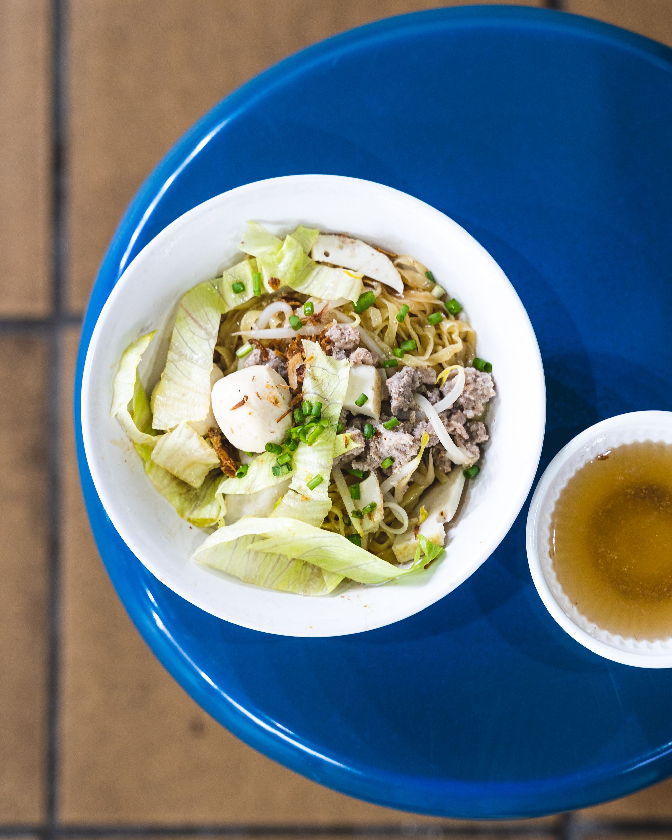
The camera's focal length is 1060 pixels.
**Question:** depth of the pale green lettuce seen at column 294, row 548
(a) 225 mm
(b) 416 mm
(c) 122 mm
**Answer:** b

**Question:** Between the bowl rim seen at column 328, row 180 and the beige floor tile seen at column 156, row 721, which is further from where the shot was taken?
(a) the beige floor tile
(b) the bowl rim
**Answer:** a

**Question:** Estimate how far from the lens the white ceramic bowl seen at column 219, row 252 is.
(a) 912 mm
(b) 436 mm
(c) 208 mm
(d) 100 mm
**Answer:** b

**Question:** how much farther is pixel column 71, row 659 compared to pixel column 159, row 295
(a) 254 mm
(b) 361 mm
**Answer:** a

**Question:** What's the distance to pixel column 531, row 640 from the camera position?
(a) 454 mm
(b) 1481 mm
(c) 819 mm
**Answer:** a

**Question:** Compute the depth of pixel column 433, row 122 in camera coordinates.
(a) 288 mm
(b) 179 mm
(c) 462 mm
(d) 743 mm
**Answer:** c

